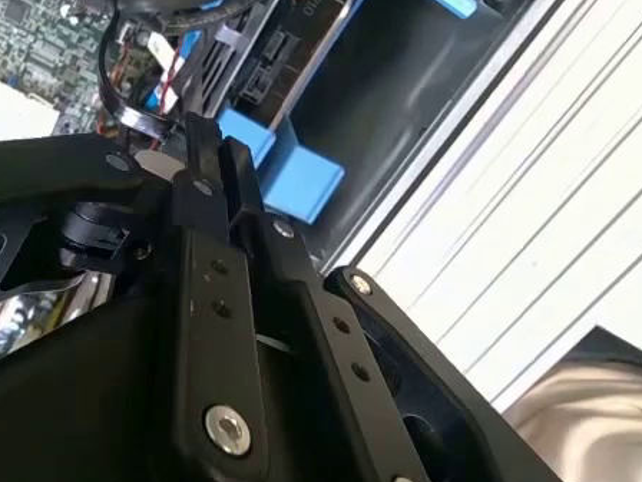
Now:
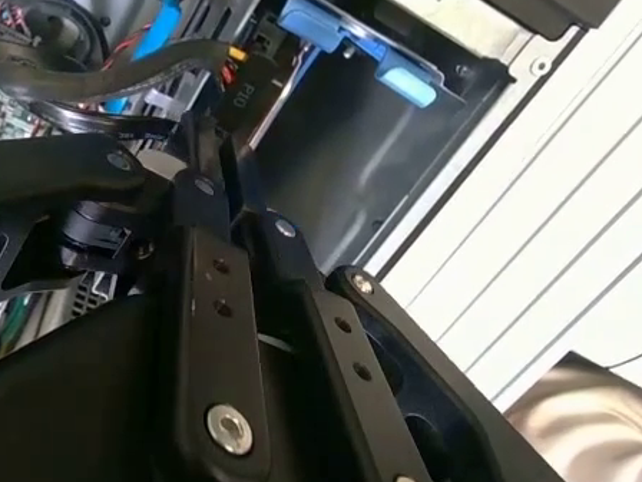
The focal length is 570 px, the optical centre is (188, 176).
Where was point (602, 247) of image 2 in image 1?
[640, 209]
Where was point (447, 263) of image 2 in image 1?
[486, 221]
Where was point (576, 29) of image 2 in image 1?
out of view
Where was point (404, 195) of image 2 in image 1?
[448, 101]
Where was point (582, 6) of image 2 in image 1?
out of view
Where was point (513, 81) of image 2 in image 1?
out of view
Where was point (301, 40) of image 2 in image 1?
out of view
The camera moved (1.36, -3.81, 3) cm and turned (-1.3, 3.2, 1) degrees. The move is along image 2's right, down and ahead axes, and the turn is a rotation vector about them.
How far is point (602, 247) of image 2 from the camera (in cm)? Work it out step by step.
Same point in image 1: (640, 209)
Lens distortion: too large to triangulate
Depth: about 36.8 cm
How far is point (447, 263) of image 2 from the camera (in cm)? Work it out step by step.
Same point in image 1: (486, 221)
Lens distortion: small
Corrected for the turn = (486, 221) rotated by (1.3, -3.2, -1) degrees = (447, 202)
Disparity in y = 202 - 263 = -61 px
Pixels from centre = 202 - 176 = 26 px
Depth = (focal length * move down - pixels from centre * move ahead) / disparity = (570 * (-3.81) - 26 * 3) / (-61) = (-2171.7 - 78) / (-61) = -2249.7 / (-61) = 36.9 cm
